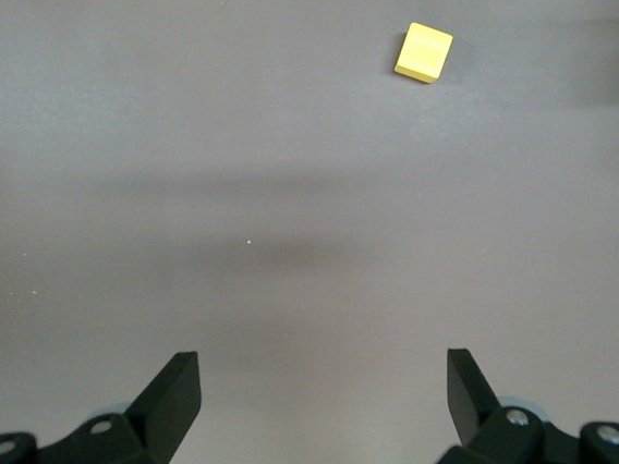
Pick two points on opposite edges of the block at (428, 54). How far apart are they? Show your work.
Real span ≈ 5.3 cm
Opposite edges: (401, 45), (445, 61)
Apparent span = sqrt((445 - 401)^2 + (61 - 45)^2) = 47 px
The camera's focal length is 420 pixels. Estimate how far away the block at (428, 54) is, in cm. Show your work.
Distance from the camera = focal length * real span / apparent span = 420 * 5.3 / 47 = 47.4 cm
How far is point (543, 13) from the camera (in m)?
0.511
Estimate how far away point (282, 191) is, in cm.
55.6
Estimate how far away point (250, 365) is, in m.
0.598
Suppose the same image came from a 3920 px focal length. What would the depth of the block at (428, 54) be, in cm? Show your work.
Distance from the camera = focal length * real span / apparent span = 3920 * 5.3 / 47 = 442.0 cm
